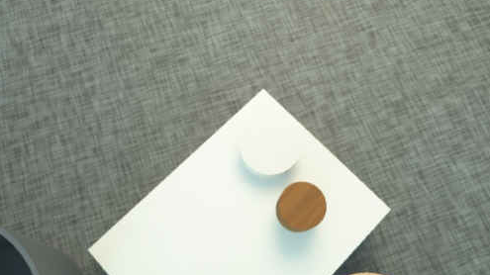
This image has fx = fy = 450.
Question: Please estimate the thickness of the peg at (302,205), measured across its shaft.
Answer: 32 mm

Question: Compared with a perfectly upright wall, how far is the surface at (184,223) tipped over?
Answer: 90 degrees

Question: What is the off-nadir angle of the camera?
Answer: 15 degrees

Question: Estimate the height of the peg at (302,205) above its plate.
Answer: 29 mm

